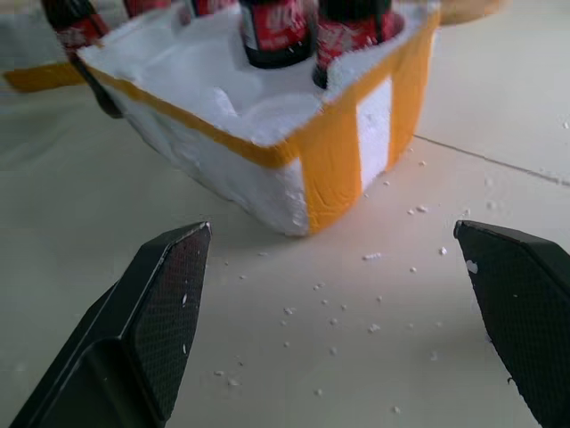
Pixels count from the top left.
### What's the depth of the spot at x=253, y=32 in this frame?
Roughly 26.5 centimeters from the viewpoint.

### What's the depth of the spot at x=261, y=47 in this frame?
Roughly 27.2 centimeters from the viewpoint.

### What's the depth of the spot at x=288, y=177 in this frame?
Roughly 19.1 centimeters from the viewpoint.

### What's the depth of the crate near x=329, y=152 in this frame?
Roughly 20.6 centimeters from the viewpoint.

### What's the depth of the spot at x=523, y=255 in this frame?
Roughly 7.2 centimeters from the viewpoint.

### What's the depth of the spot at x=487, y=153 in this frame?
Roughly 27.6 centimeters from the viewpoint.

